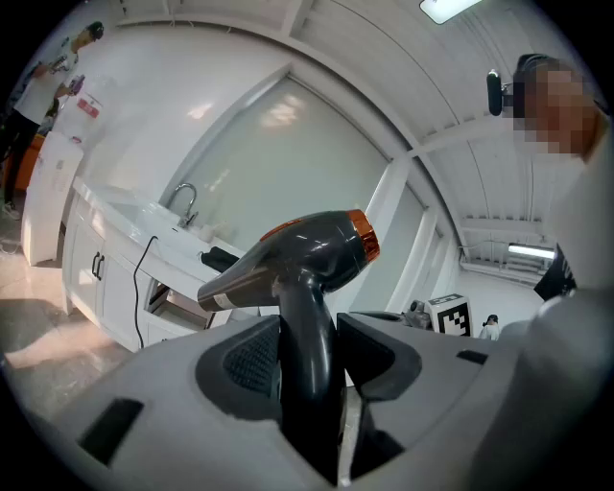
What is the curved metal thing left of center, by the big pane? A faucet
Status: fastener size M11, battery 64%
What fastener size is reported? M11
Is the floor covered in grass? No, the floor is smooth and shiny.
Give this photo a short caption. Gripper holding a hair dryer in a white room
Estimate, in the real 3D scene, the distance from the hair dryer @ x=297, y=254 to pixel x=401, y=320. From the hair dryer @ x=297, y=254 to pixel x=401, y=320 it is 0.226 meters.
